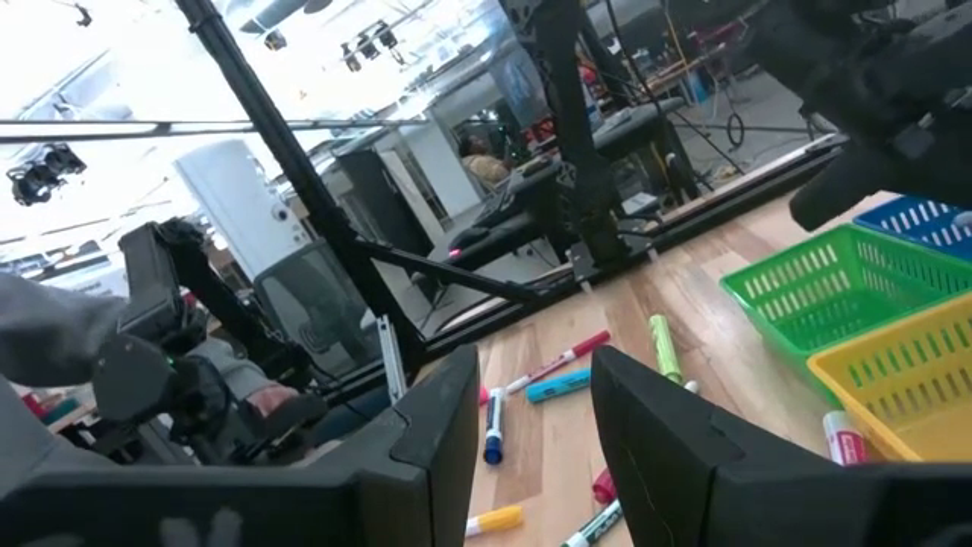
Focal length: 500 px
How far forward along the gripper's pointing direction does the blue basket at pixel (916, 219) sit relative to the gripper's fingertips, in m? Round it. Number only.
0.29
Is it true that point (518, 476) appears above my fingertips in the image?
no
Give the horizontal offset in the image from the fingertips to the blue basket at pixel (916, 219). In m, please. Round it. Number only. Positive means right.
+0.33
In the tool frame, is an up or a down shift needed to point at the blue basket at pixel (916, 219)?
down
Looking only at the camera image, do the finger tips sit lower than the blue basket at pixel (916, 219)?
yes
